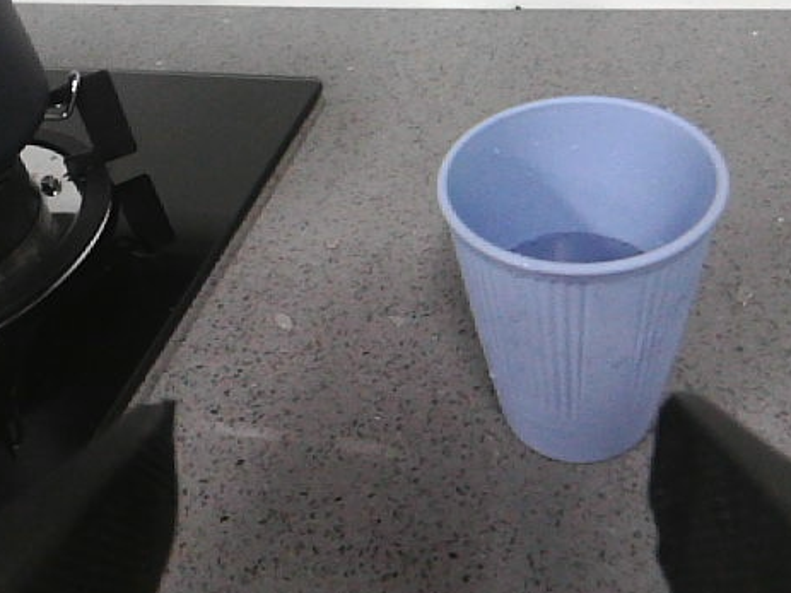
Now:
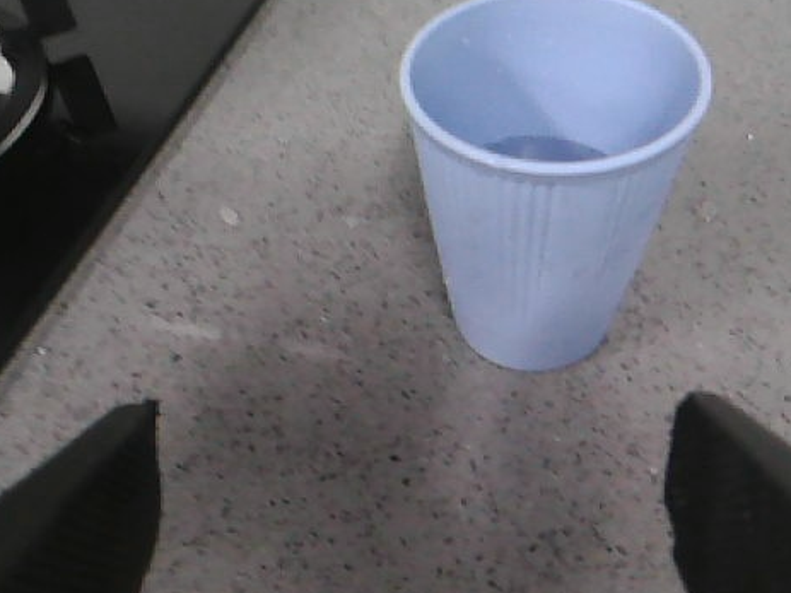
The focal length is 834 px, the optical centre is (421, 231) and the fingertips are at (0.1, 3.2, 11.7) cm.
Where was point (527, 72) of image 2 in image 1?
[556, 175]
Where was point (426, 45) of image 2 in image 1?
[459, 157]
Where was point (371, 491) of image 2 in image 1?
[432, 589]
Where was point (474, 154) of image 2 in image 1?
[509, 258]
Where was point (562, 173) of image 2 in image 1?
[592, 273]
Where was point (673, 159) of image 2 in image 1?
[698, 254]
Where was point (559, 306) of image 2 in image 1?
[602, 398]
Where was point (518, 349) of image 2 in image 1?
[566, 441]
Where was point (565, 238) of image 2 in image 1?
[600, 333]
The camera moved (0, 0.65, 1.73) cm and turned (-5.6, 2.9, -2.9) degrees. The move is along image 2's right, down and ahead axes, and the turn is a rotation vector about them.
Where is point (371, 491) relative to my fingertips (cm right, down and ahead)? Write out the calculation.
In image 1: (432, 589)
Lens distortion: small
Corrected for the turn = (432, 589) rotated by (5.6, -2.9, 2.9) degrees = (375, 495)
Parallax in x = 375 - 371 = 4 px, too small to triangulate
Depth by eye: about 25.9 cm
Right of the camera = (x - centre x) * depth / focal length = (371 - 421) * 25.9 / 834 = -1.6 cm
Down from the camera = (y - centre y) * depth / focal length = (491 - 231) * 25.9 / 834 = 8.1 cm
Offset = (right, down, depth) - fingertips = (-1.6, 8.1, 25.9) - (0.1, 3.2, 11.7) = (-1.7, 4.9, 14.2) cm
Would the fingertips close on that exact spot? no
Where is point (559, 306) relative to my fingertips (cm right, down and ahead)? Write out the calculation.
In image 1: (602, 398)
Lens distortion: small
Corrected for the turn = (602, 398) rotated by (5.6, -2.9, 2.9) degrees = (549, 321)
Parallax in y = 321 - 306 = 15 px
Pixels from centre = 321 - 231 = 90 px
Depth = (focal length * move down - pixels from centre * move ahead) / parallax = (834 * 0.65 - 90 * 1.73) / 15 = (542.1 - 155.7) / 15 = 386.4 / 15 = 25.8 cm
Right of the camera = (x - centre x) * depth / focal length = (559 - 421) * 25.8 / 834 = 4.3 cm
Down from the camera = (y - centre y) * depth / focal length = (306 - 231) * 25.8 / 834 = 2.3 cm
Offset = (right, down, depth) - fingertips = (4.3, 2.3, 25.8) - (0.1, 3.2, 11.7) = (4.2, -0.9, 14.1) cm
Would the fingertips close on that exact spot? no
